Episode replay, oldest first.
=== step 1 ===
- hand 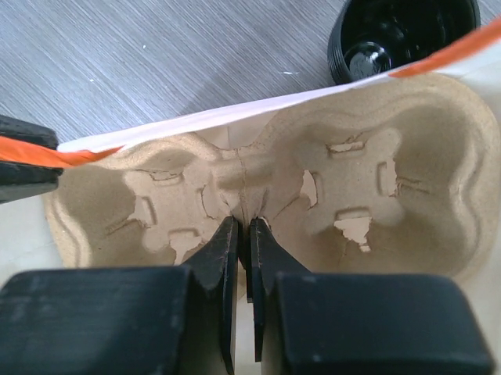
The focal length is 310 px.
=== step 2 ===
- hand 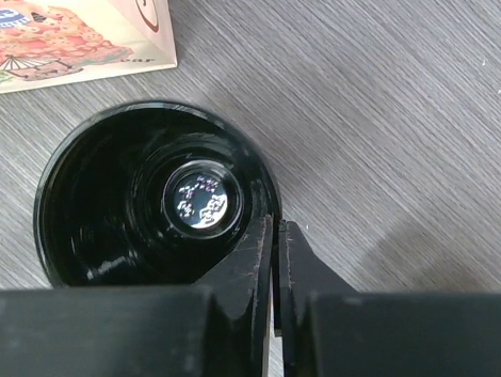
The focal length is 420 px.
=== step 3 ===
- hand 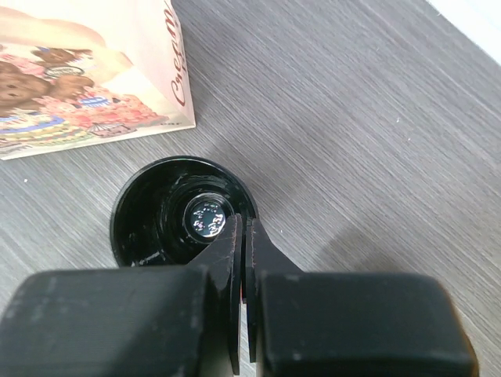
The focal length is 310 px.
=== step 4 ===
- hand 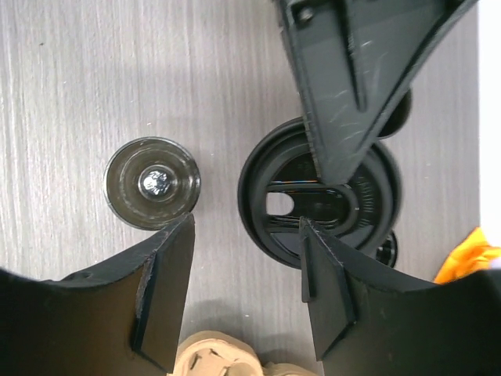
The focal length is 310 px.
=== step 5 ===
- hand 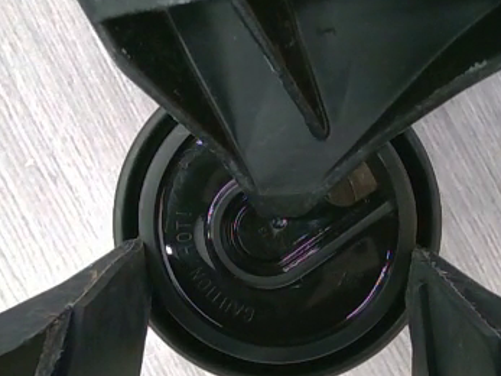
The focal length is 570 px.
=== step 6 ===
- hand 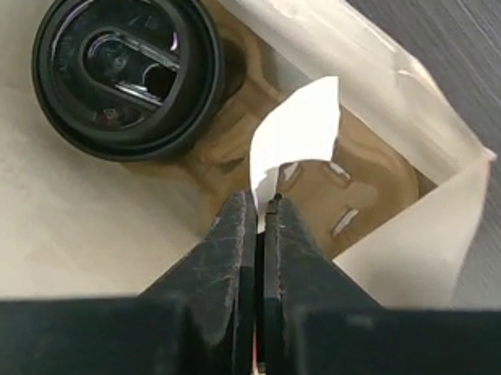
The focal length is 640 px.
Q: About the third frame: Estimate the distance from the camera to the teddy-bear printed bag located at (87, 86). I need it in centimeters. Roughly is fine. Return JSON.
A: {"value_cm": 19}
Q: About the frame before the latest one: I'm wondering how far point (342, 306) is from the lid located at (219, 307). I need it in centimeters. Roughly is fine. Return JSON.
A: {"value_cm": 3}
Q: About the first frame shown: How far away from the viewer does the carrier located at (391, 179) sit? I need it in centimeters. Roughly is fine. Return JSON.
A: {"value_cm": 17}
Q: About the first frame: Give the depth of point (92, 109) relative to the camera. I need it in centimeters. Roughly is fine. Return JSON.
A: {"value_cm": 35}
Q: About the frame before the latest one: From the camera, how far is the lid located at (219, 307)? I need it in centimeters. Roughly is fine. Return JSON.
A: {"value_cm": 14}
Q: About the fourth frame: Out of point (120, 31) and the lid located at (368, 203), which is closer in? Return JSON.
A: {"value": "lid located at (368, 203)"}
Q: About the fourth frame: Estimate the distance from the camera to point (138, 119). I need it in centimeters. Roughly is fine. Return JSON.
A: {"value_cm": 37}
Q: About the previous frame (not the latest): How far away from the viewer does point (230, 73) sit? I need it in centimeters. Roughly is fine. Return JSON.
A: {"value_cm": 10}
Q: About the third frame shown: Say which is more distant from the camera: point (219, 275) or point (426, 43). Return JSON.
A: {"value": "point (426, 43)"}
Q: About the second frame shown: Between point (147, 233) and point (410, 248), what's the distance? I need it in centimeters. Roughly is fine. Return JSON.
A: {"value_cm": 17}
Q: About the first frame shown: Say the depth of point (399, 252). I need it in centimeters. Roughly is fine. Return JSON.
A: {"value_cm": 17}
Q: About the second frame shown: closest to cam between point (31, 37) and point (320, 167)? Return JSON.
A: {"value": "point (31, 37)"}
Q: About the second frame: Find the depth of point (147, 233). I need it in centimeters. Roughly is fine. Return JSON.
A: {"value_cm": 21}
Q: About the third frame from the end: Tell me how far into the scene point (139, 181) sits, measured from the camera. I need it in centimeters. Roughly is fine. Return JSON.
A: {"value_cm": 28}
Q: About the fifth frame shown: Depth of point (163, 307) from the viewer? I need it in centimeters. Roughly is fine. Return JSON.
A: {"value_cm": 14}
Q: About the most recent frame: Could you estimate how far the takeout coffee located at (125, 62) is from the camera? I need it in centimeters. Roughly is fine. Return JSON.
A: {"value_cm": 28}
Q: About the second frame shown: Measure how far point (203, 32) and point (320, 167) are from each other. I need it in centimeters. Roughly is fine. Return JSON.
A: {"value_cm": 12}
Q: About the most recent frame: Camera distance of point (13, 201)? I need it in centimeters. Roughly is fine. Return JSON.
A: {"value_cm": 23}
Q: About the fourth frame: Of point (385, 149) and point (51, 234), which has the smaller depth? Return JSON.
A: {"value": "point (385, 149)"}
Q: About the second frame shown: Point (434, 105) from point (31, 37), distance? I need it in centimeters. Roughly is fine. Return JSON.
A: {"value_cm": 23}
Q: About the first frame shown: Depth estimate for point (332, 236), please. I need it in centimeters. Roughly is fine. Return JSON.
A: {"value_cm": 18}
